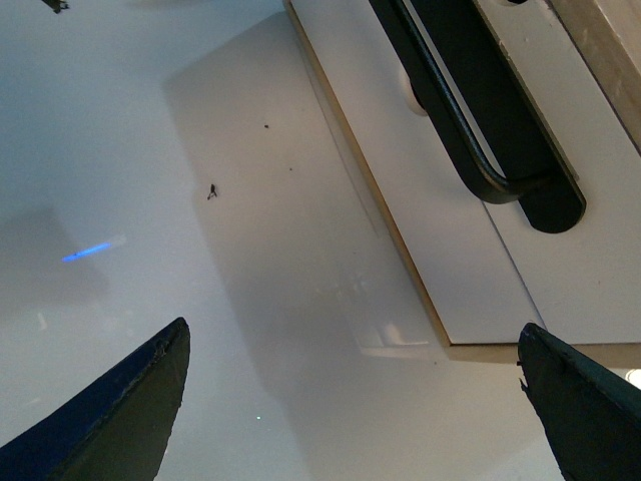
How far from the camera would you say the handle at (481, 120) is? 6.8 in
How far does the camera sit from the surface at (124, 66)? 12.7 in
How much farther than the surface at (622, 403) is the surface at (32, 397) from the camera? 7.2 in
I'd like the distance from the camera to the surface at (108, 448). 2.7 in
